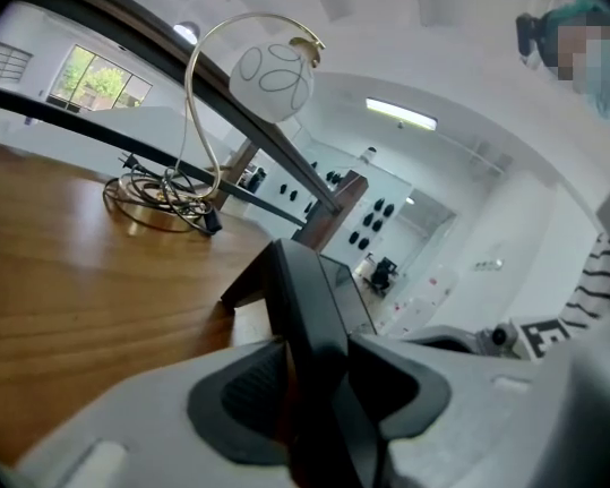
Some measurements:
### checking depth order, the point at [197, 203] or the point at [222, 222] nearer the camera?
The point at [197, 203] sits closer.

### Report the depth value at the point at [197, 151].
About 5.1 feet.

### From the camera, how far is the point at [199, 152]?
Its depth is about 5.2 feet.

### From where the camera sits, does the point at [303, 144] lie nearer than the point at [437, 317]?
No.

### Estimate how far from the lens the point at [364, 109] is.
The point at [364, 109] sits about 9.7 feet away.

